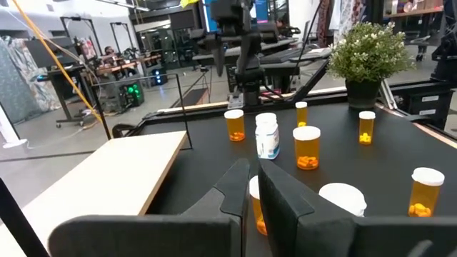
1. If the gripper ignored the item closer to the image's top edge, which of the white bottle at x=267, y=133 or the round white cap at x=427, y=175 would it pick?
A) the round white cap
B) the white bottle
A
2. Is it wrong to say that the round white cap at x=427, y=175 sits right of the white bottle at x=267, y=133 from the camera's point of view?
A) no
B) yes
A
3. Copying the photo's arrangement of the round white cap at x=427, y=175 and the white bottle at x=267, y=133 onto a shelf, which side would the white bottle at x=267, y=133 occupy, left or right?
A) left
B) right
A
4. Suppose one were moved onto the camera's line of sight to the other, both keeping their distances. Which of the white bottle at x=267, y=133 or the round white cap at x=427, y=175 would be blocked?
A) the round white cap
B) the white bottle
B
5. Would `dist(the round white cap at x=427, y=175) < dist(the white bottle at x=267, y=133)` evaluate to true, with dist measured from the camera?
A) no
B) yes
B
